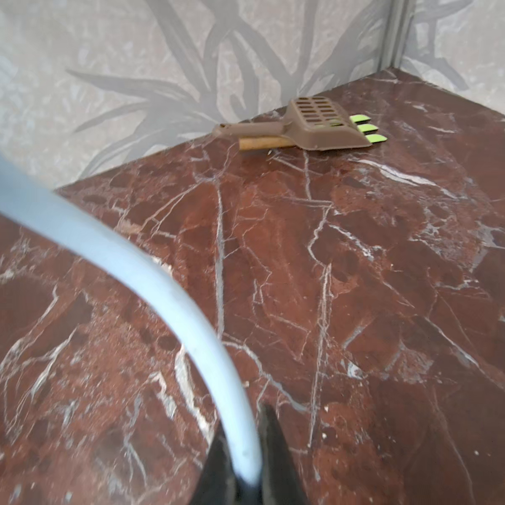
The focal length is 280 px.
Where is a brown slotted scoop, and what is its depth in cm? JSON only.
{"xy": [315, 127], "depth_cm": 33.5}
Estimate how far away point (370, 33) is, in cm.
49.0
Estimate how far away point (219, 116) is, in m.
0.478
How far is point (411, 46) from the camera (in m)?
0.486
